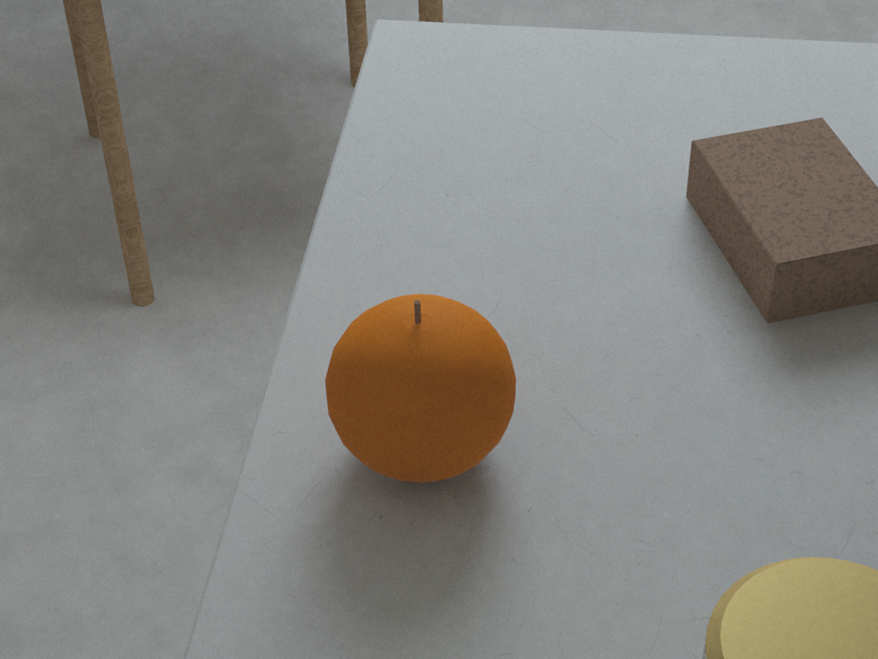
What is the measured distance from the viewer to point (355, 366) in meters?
0.639

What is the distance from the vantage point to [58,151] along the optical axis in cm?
224.2

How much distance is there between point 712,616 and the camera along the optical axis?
19.16 inches

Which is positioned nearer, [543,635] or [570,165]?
[543,635]

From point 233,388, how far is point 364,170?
3.505 ft

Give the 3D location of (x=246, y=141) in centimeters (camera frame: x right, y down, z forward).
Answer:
(-26.8, -26.1, 225.1)

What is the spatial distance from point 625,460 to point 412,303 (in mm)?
115

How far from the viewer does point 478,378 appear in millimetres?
635

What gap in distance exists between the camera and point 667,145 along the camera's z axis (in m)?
0.852

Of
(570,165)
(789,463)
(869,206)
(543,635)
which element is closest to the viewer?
(543,635)

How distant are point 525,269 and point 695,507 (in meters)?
0.166

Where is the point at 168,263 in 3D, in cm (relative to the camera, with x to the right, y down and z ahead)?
(-34.2, -8.3, 205.3)

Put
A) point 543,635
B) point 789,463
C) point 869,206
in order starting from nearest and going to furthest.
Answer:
point 543,635
point 789,463
point 869,206

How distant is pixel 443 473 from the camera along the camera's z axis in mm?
648

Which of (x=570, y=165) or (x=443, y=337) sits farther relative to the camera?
(x=570, y=165)

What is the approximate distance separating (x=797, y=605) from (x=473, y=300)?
1.006ft

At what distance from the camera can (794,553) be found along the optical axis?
2.108 ft

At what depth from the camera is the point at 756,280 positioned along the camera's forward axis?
29.37 inches

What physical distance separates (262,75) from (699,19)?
669mm

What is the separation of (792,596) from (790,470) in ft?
0.636

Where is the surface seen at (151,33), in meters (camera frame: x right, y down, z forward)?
(-0.439, -0.451, 2.471)

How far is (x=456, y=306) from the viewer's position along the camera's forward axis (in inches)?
25.80

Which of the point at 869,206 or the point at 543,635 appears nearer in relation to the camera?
the point at 543,635
